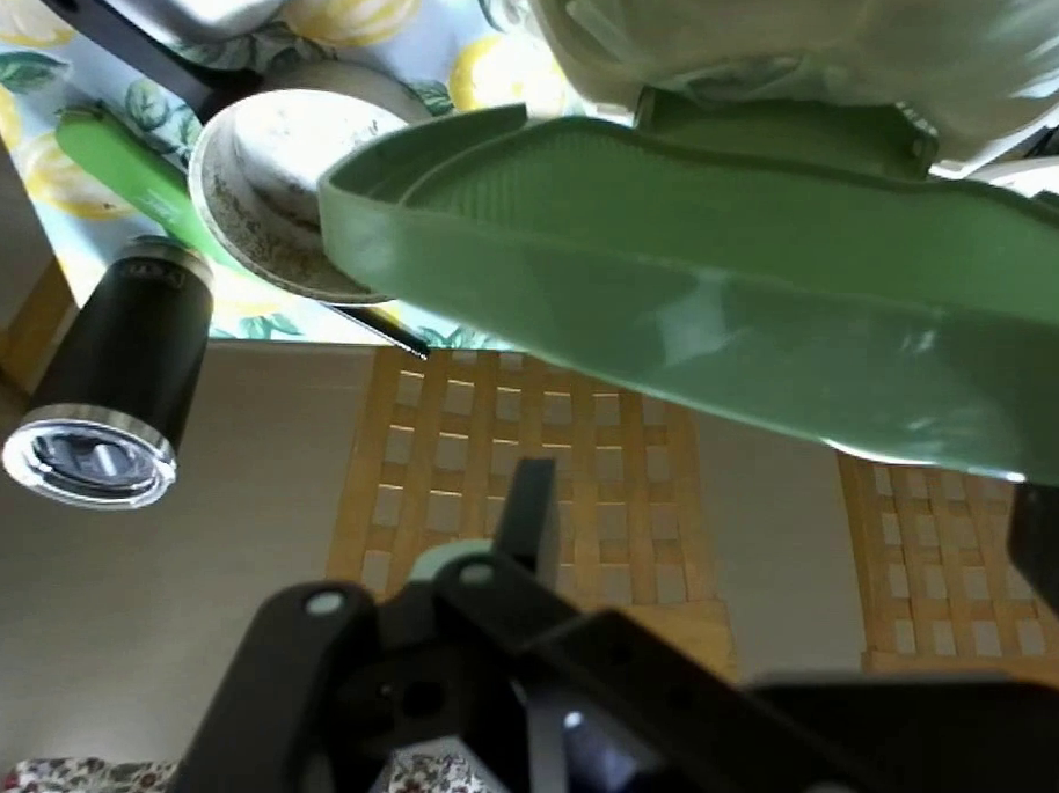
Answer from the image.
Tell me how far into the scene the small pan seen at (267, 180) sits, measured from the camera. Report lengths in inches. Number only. 22.8
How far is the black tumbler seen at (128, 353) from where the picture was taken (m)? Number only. 0.551
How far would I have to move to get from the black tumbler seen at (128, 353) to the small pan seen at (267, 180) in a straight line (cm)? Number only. 14.6
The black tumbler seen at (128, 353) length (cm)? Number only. 18.8
